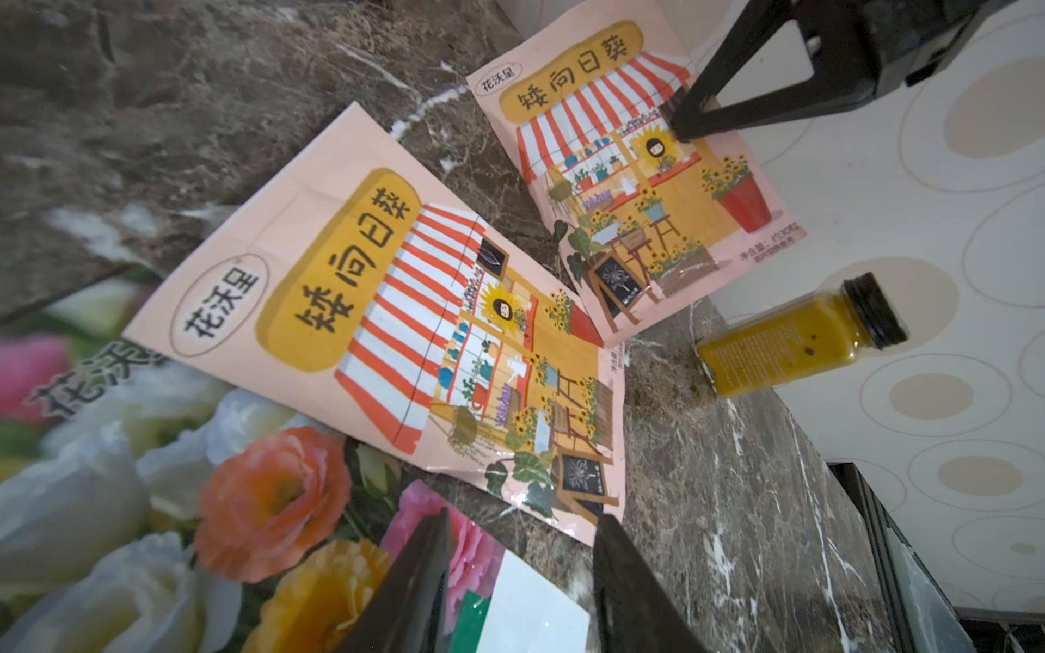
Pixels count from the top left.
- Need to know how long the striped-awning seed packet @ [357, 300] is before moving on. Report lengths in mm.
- 178 mm.
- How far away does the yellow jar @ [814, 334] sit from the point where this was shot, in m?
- 0.221 m.
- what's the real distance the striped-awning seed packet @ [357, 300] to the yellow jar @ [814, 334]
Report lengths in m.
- 0.254 m.
